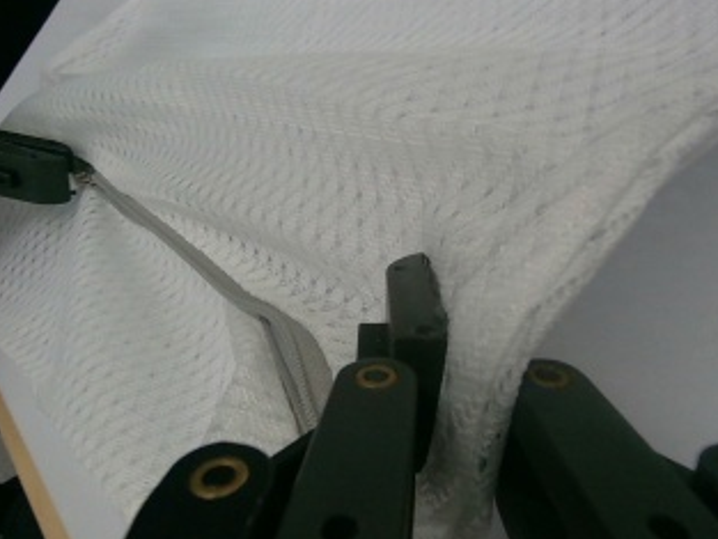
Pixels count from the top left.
In this picture, how far from the camera is the point at (609,432)? Tell me briefly.
Roughly 5.9 cm from the viewpoint.

Answer this for the image: the point at (235,375) closer to the camera than the point at (400,409)? Return a boolean.
False

Which is more close to camera, the point at (125,216) or the point at (544,166)? Tell me briefly.
The closer one is the point at (544,166).

What's the camera depth reading for the point at (430,386)? Tell me briefly.
Somewhere near 8.2 cm.

Distance of the point at (258,205) from the lens? Tell me briefly.
Maybe 18.4 cm.

Using depth, how far is the point at (544,166) from the point at (235,375)? Tell me briefly.
Around 11.4 cm.

Give the 3D distance separating the point at (400,409) and the point at (258,205). Tell me briefly.
Close to 13.2 cm.

